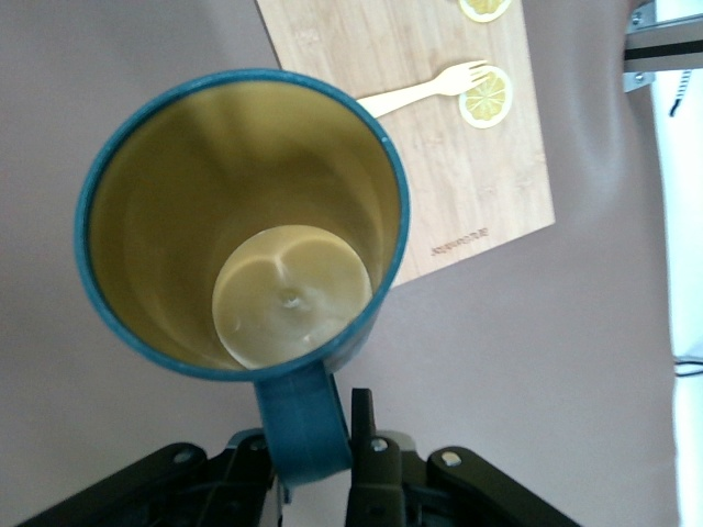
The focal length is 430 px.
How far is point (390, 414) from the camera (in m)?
0.59
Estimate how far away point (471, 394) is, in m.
0.60
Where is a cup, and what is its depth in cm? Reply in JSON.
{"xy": [237, 154], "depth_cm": 13.5}
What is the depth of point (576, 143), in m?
0.48
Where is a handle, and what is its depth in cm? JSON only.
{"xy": [303, 422], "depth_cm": 10.4}
